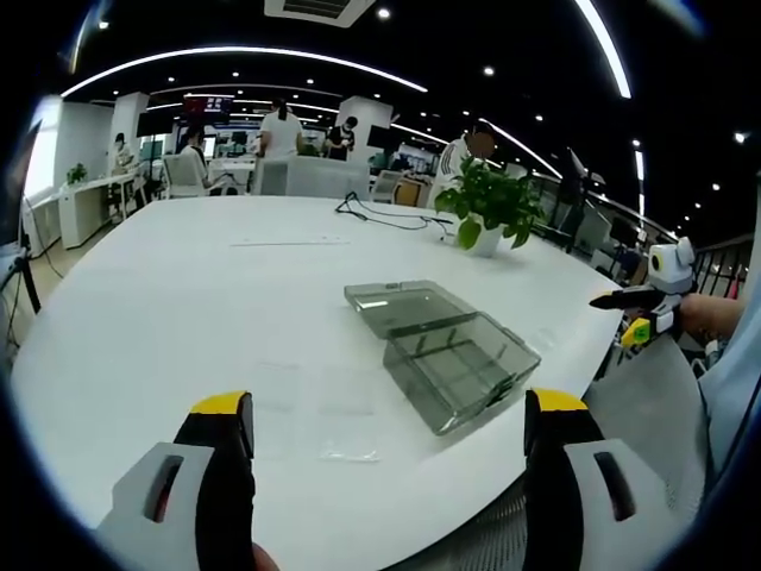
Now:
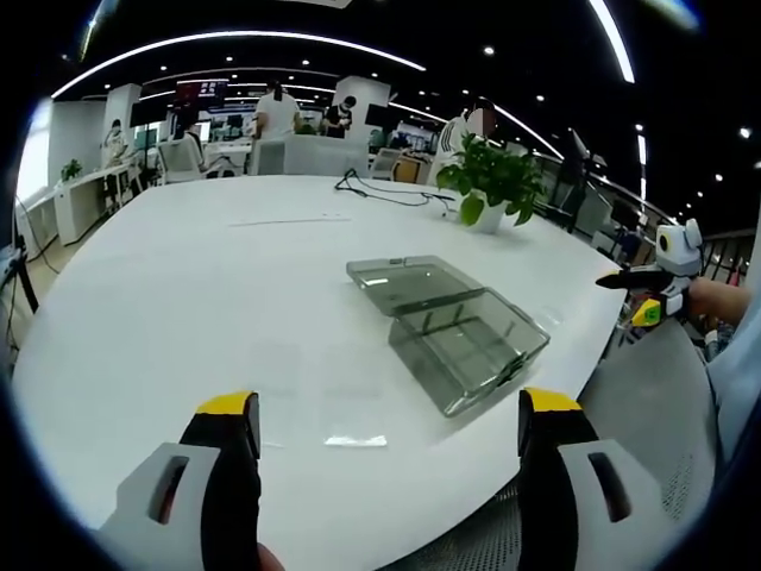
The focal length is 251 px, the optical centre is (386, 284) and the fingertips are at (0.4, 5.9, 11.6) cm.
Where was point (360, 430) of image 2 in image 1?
[354, 446]
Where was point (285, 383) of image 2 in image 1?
[282, 400]
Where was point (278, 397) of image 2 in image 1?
[274, 412]
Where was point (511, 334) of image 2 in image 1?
[503, 356]
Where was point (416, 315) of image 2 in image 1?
[409, 339]
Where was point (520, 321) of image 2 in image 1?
[511, 344]
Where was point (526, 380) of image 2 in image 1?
[516, 400]
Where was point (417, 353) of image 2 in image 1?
[410, 376]
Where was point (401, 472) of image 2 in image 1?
[392, 486]
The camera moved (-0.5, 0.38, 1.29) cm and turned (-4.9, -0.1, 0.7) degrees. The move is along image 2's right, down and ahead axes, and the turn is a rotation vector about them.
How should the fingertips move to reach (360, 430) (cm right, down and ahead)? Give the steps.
Same point in image 1: (354, 446)
Lens distortion: too large to triangulate
Depth by eye ≈ 17.4 cm
Right of the camera ≈ -2.1 cm
Down from the camera ≈ 11.6 cm
Offset = (right, down, depth) - fingertips = (-2.1, 11.6, 17.4) - (0.4, 5.9, 11.6) = (-2.5, 5.7, 5.8) cm
Between the fingers? no
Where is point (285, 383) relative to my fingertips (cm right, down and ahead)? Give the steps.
Same point in image 1: (282, 400)
Lens distortion: too large to triangulate
Depth by eye ≈ 19.4 cm
Right of the camera ≈ -8.8 cm
Down from the camera ≈ 8.7 cm
Offset = (right, down, depth) - fingertips = (-8.8, 8.7, 19.4) - (0.4, 5.9, 11.6) = (-9.2, 2.8, 7.8) cm
Between the fingers? no
